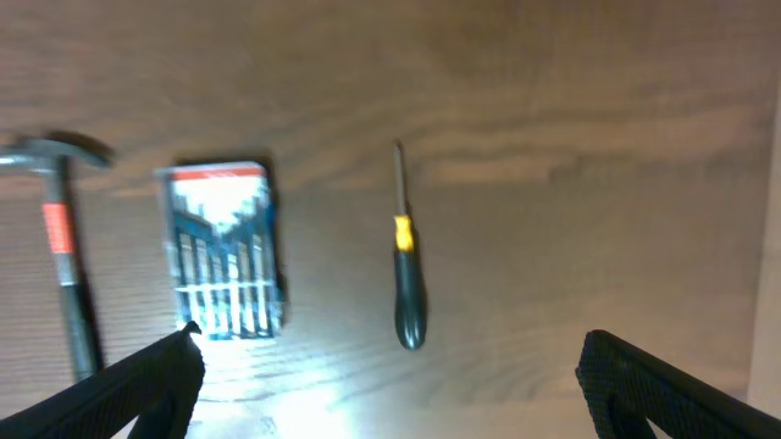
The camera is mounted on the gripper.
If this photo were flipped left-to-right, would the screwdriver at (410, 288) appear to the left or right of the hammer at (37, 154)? left
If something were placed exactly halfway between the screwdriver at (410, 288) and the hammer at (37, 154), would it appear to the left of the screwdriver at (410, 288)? yes
